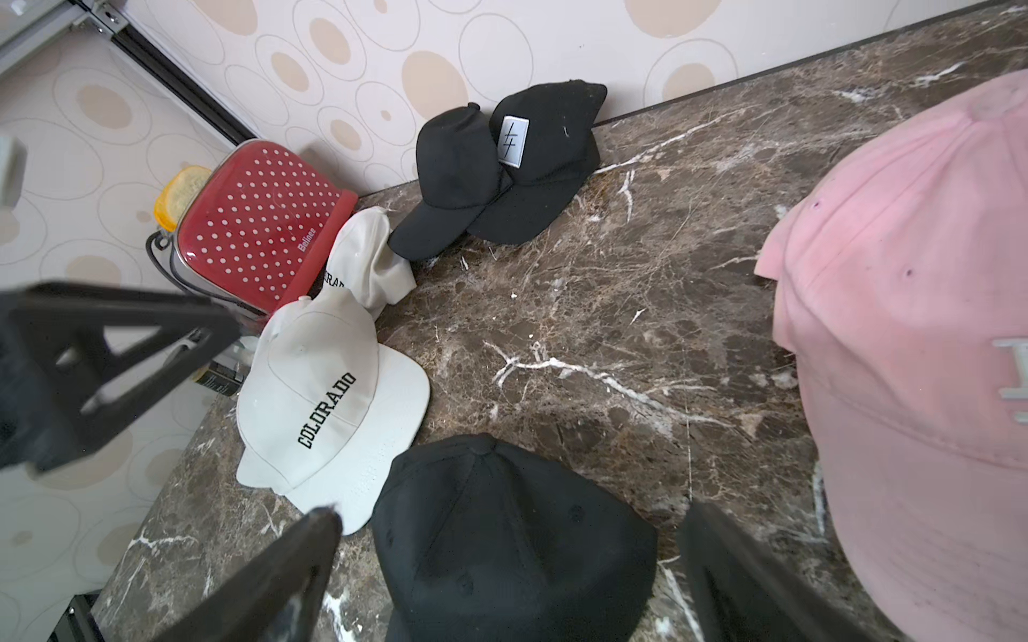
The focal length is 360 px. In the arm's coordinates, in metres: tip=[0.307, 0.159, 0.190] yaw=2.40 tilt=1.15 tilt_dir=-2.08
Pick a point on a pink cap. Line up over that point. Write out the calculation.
Pink cap: pixel (897, 255)
Going straight down, the gripper lands at: (627, 562)
Offset right in the picture ≈ 0.159 m
Offset up in the picture ≈ 0.115 m
Picture right, in the arm's axes = (cos(yaw), sin(yaw)) = (cos(2.40), sin(2.40)) = (-0.737, 0.675)
Picture up, in the arm's axes = (-sin(yaw), cos(yaw)) = (-0.675, -0.737)
Move = offset right · picture right + offset up · picture up = 0.159 · (-0.737, 0.675) + 0.115 · (-0.675, -0.737) = (-0.195, 0.023) m
New position = tip + move = (0.307, 0.159) + (-0.195, 0.023) = (0.112, 0.182) m
Length of the move = √((-0.195)² + 0.023²) = 0.196 m
Lined up to begin with (within 0.02 m)? 0.196 ≥ 0.02, so no
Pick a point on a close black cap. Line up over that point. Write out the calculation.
Close black cap: pixel (462, 177)
Going straight down, the gripper lands at: (627, 562)
Offset right in the picture ≈ -0.125 m
Offset up in the picture ≈ 0.366 m
Picture right, in the arm's axes = (cos(yaw), sin(yaw)) = (cos(2.40), sin(2.40)) = (-0.737, 0.675)
Picture up, in the arm's axes = (-sin(yaw), cos(yaw)) = (-0.675, -0.737)
Move = offset right · picture right + offset up · picture up = -0.125 · (-0.737, 0.675) + 0.366 · (-0.675, -0.737) = (-0.155, -0.354) m
New position = tip + move = (0.307, 0.159) + (-0.155, -0.354) = (0.152, -0.195) m
Length of the move = √((-0.155)² + (-0.354)²) = 0.386 m
Lined up to begin with (within 0.02 m)? 0.386 ≥ 0.02, so no
